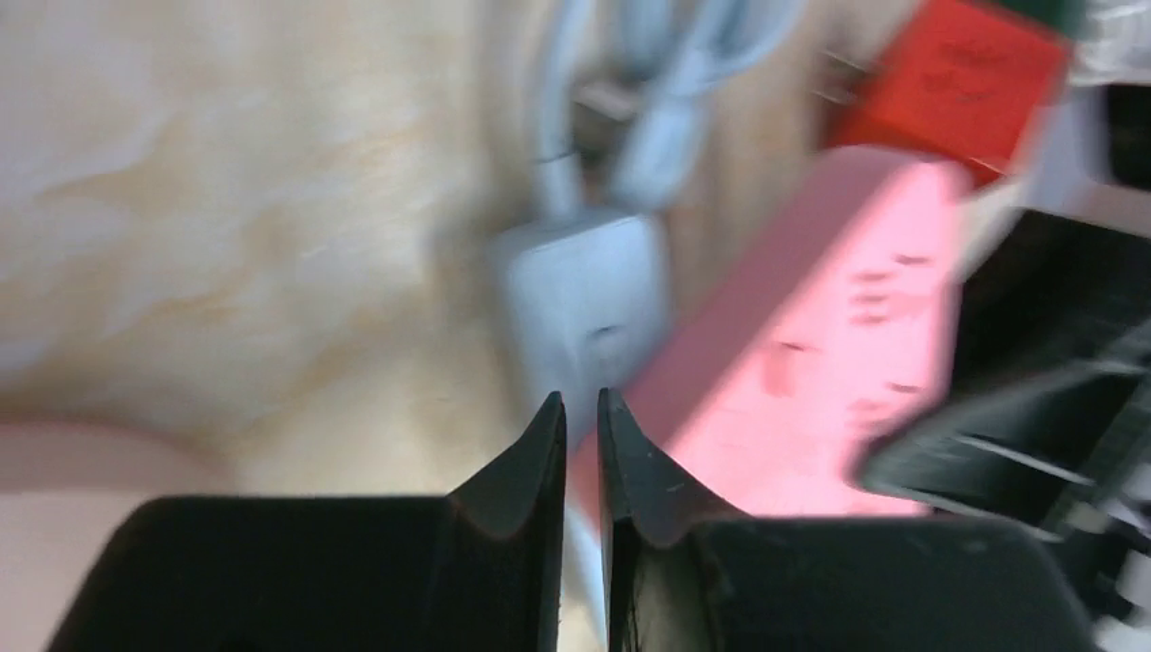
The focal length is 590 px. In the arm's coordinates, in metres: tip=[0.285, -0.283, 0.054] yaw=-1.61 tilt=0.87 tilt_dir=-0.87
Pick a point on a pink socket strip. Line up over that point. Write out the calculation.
Pink socket strip: at (809, 359)
Where the gripper would land: (488, 352)
Error right in the image ≈ 0.054 m
Error up in the image ≈ 0.007 m
Image right, in the arm's axes = (cos(yaw), sin(yaw)) = (cos(-1.61), sin(-1.61)) = (-0.039, -0.999)
Image up, in the arm's axes = (-sin(yaw), cos(yaw)) = (0.999, -0.039)
Move = error right · image right + error up · image up = 0.054 · (-0.039, -0.999) + 0.007 · (0.999, -0.039) = (0.005, -0.054) m
Target = tip + move = (0.285, -0.283) + (0.005, -0.054) = (0.290, -0.337) m
Length of the move = √(0.005² + (-0.054)²) = 0.054 m
Lined up already (within 0.02 m)? 0.054 ≥ 0.02, so no
